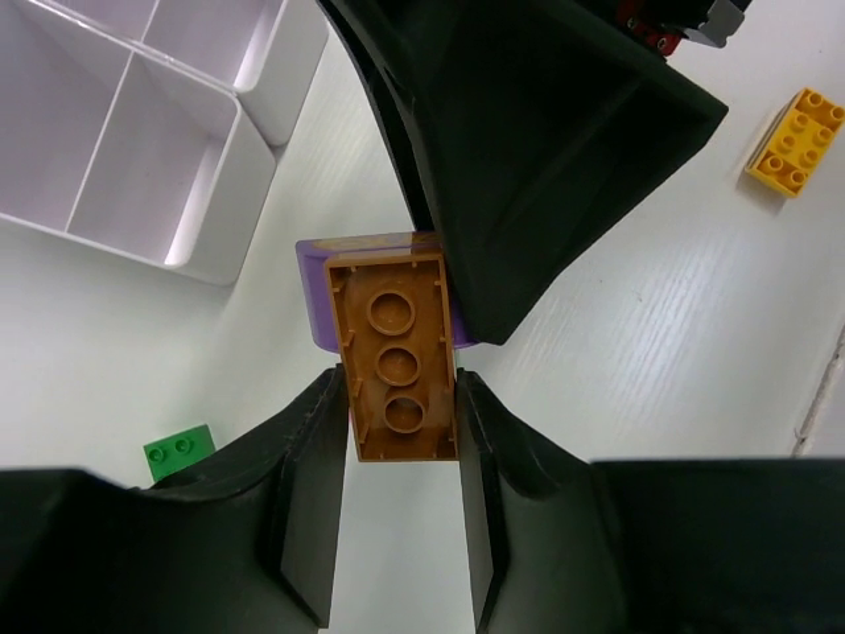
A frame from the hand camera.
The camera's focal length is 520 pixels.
Q1. Please work out how wide the orange-brown studded plastic brick near column 388, row 293 is. Report lengths in millimeters. Leave out the unit.
A1. 30

Q2. Identify the one closer to the camera: the green square brick near column 186, row 448 or the orange-brown studded plastic brick near column 388, row 293.
A2. orange-brown studded plastic brick

